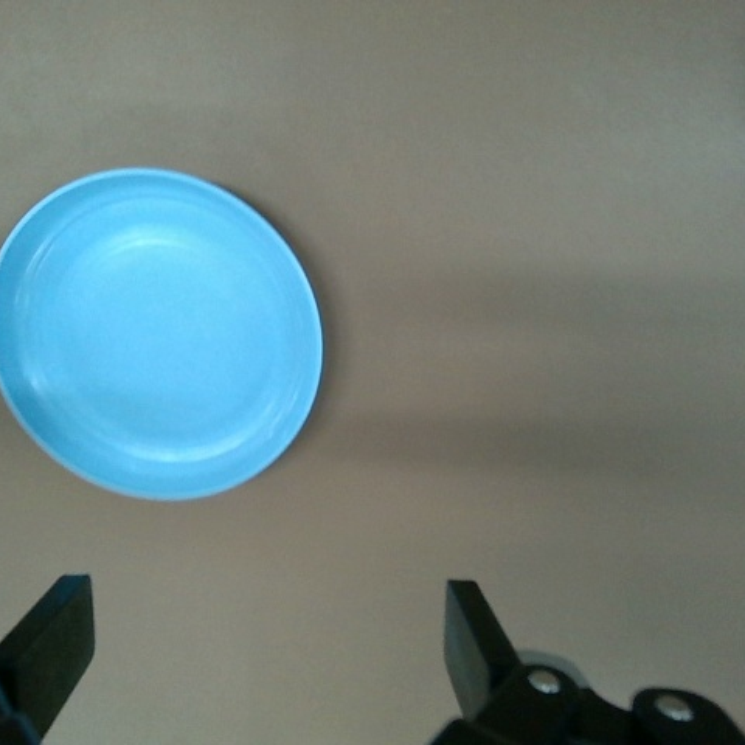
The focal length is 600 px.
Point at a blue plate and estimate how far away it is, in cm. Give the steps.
Position in the image: (152, 322)
Edge pixels: (154, 169), (154, 497)
Size in pixels = 497 - 169 = 328 px
Physical size ≈ 20.2 cm
Depth = focal length · physical size / size in pixels = 600 · 20.2 / 328 = 37.0 cm
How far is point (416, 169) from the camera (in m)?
0.339
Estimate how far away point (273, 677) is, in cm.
45.3
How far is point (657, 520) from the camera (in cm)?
39.9
